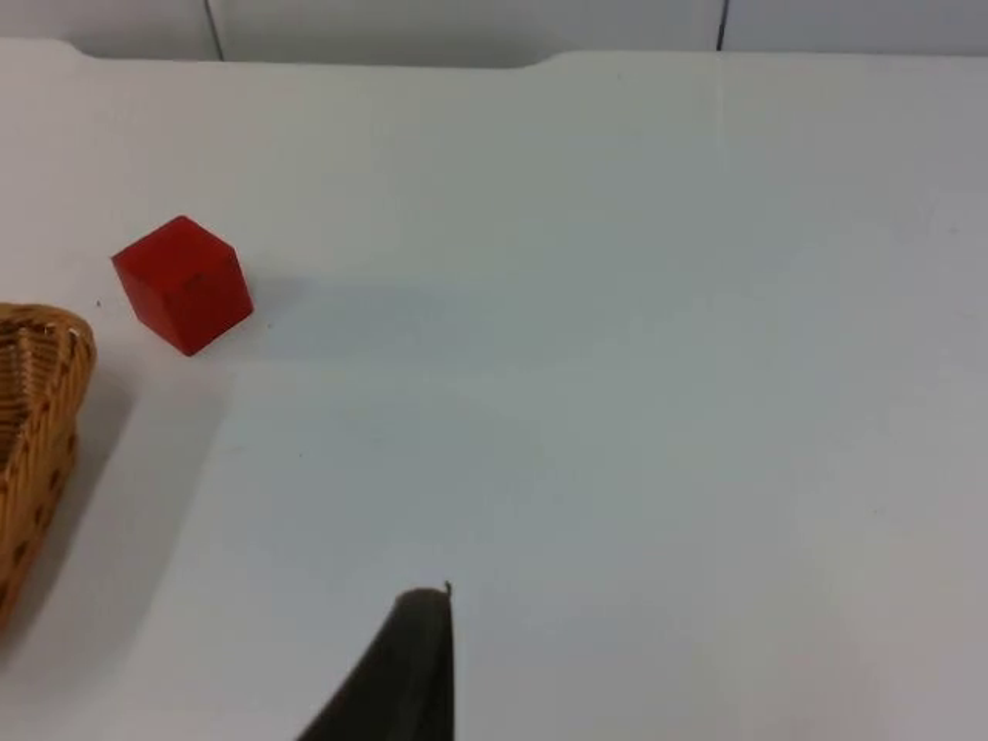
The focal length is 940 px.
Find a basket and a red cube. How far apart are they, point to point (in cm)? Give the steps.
Basket: pixel (47, 343), depth ≈ 47.0 cm
Red cube: pixel (179, 274), depth ≈ 50.9 cm
Gap in the image plane ≈ 6.6 cm
Depth gap = 50.9 − 47.0 = 3.9 cm
Distance = √(gap in the image plane² + depth gap²) = √(6.6² + 3.9²) = 7.7 cm
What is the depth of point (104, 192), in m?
0.640
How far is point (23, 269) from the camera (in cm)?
59.1
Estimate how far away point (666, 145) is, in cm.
65.1
